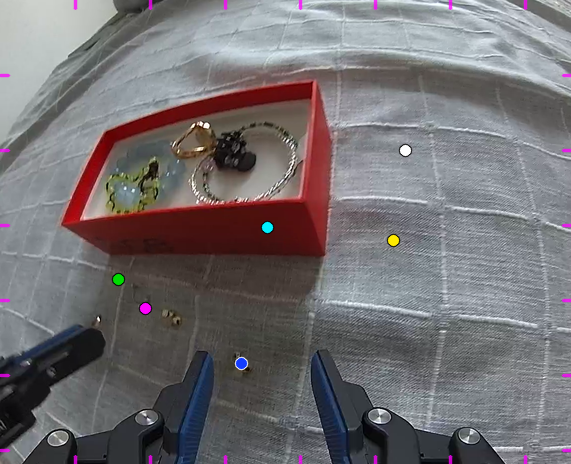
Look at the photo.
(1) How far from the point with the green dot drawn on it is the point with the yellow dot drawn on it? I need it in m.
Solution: 0.198 m
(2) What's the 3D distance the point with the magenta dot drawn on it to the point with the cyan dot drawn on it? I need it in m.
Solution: 0.110 m
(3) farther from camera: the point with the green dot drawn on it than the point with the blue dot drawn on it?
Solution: yes
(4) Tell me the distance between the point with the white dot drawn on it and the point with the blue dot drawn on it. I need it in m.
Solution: 0.177 m
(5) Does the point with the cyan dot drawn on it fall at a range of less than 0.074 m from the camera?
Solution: no
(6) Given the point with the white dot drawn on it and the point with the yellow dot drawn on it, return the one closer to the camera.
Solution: the point with the yellow dot drawn on it
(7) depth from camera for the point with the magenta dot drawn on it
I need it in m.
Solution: 0.193 m
